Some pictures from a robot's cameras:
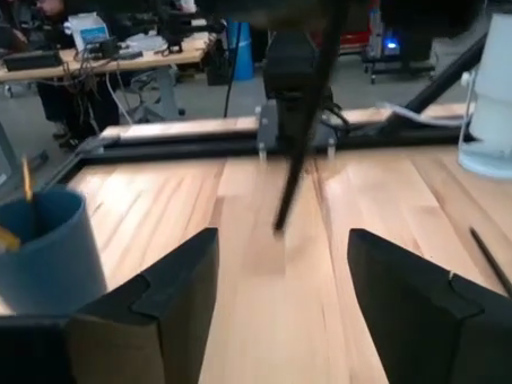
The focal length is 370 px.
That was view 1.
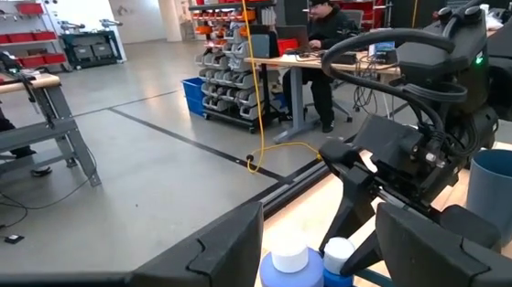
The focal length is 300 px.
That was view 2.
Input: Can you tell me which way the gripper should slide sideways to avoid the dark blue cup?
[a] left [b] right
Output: [a] left
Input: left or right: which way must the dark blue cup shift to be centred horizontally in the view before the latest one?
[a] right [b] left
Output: [a] right
